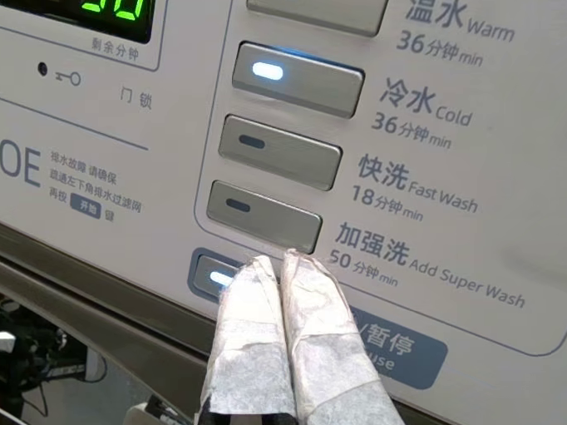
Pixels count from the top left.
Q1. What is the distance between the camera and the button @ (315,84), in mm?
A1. 116

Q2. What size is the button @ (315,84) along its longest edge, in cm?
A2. 2.9

